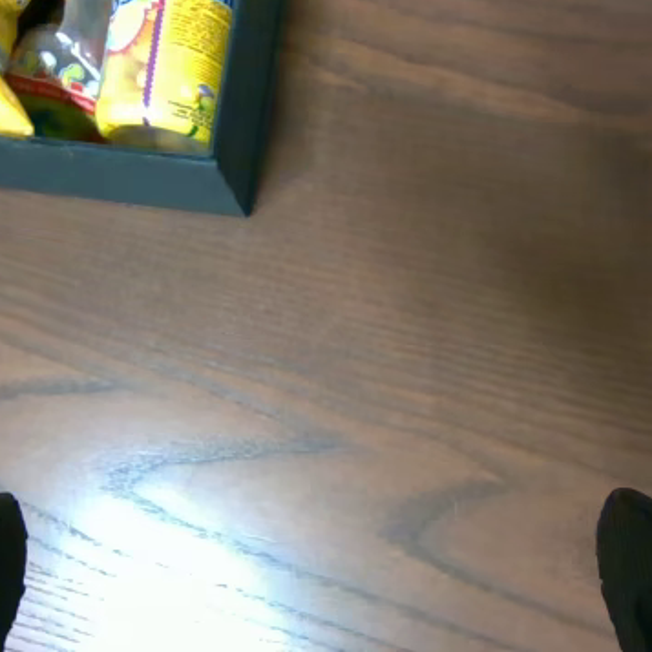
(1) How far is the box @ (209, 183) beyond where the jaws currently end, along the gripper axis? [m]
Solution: Approx. 0.18 metres
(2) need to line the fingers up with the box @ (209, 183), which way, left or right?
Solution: Left
